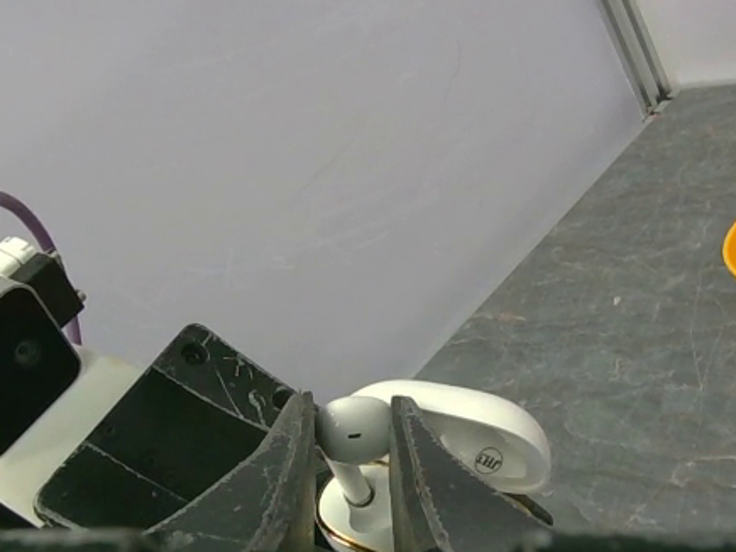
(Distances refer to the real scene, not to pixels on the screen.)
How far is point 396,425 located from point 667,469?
1.284 feet

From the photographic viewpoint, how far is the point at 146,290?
625 mm

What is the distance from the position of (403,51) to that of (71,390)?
588 mm

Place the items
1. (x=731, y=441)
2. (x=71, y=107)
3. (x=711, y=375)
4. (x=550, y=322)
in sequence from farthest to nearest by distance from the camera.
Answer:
(x=550, y=322), (x=71, y=107), (x=711, y=375), (x=731, y=441)

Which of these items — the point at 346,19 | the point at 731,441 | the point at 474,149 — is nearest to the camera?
the point at 731,441

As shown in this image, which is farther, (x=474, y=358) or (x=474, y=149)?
(x=474, y=149)

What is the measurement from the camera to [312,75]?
66.9 centimetres

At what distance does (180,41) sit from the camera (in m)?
0.61

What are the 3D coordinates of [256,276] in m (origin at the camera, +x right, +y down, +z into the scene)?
(-0.113, 0.002, 0.674)

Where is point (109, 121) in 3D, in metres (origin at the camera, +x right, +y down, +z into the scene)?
(-0.227, -0.135, 0.588)

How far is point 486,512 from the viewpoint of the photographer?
0.267 ft

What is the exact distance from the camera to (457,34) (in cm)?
74.0

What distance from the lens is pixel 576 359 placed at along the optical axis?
57.1 cm

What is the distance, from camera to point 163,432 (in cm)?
19.1

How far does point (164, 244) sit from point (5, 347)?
1.482 ft

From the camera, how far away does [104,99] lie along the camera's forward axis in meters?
0.58

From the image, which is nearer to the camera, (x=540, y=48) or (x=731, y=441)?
(x=731, y=441)

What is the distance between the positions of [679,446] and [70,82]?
56.0 centimetres

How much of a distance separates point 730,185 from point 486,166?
261mm

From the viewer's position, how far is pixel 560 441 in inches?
20.26

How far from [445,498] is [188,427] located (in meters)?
0.12

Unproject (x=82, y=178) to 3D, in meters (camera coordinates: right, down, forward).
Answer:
(-0.251, -0.085, 0.583)
